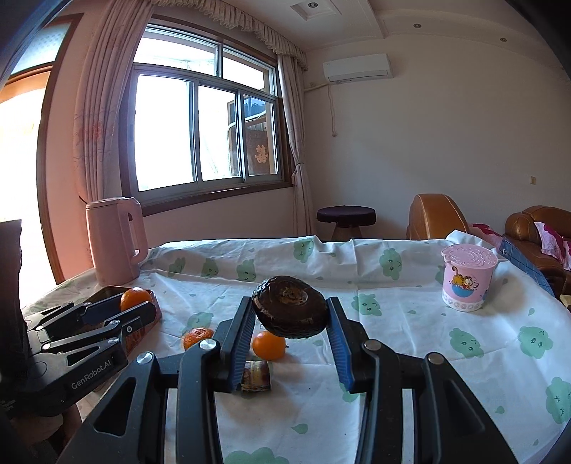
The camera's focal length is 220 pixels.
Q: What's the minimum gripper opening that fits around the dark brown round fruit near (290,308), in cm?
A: 3.6 centimetres
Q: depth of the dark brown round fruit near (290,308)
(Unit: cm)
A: 10.7 centimetres
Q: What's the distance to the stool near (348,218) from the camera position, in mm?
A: 2000 millimetres
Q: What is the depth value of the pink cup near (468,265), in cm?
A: 24.1 centimetres
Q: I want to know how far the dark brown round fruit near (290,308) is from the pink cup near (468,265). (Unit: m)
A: 0.297 metres
